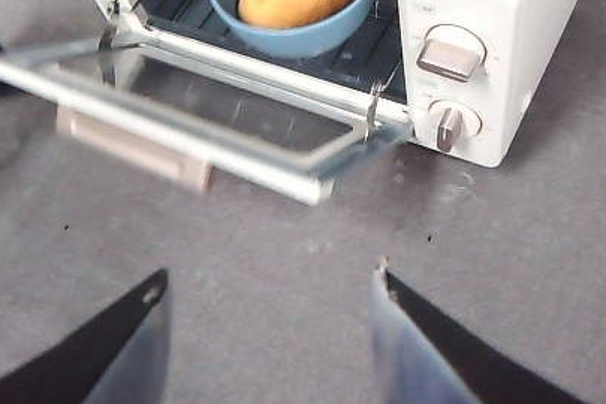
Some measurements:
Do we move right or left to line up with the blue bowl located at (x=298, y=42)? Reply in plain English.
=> In this image, the blue bowl sits on the gripper's right.
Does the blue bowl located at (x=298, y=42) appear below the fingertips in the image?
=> No.
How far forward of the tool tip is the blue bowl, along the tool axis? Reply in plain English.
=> Counting only the direction the gripper points, the blue bowl is ahead of the jaw tips by 338 millimetres.
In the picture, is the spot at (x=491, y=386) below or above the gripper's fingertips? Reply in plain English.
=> In the picture, the spot at (x=491, y=386) is below the gripper's fingertips.
